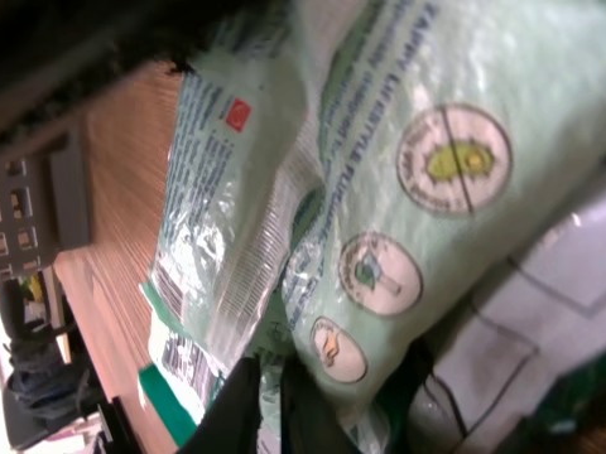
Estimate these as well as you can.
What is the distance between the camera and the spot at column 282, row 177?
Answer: Around 0.091 metres.
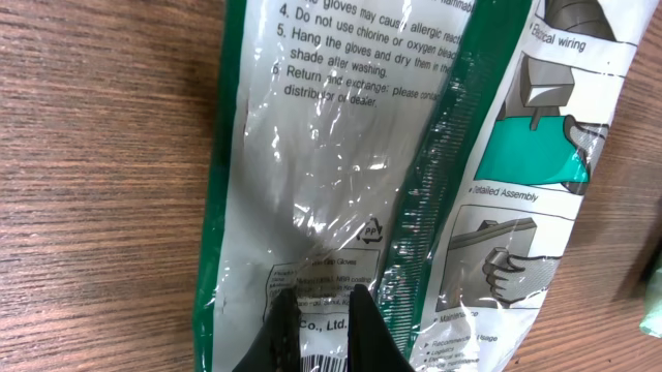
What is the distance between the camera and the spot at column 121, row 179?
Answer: Around 0.072 metres.
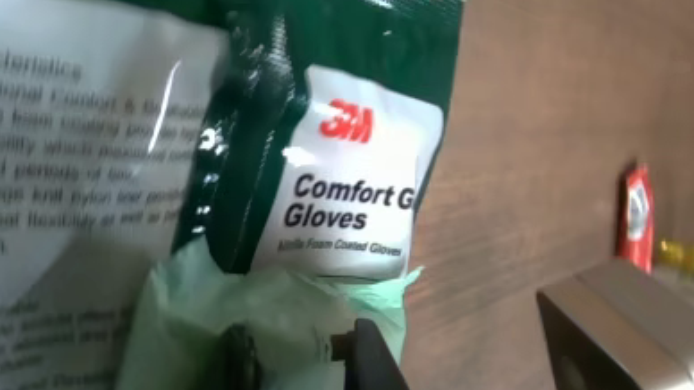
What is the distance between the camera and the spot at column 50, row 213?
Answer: Around 0.081 metres.
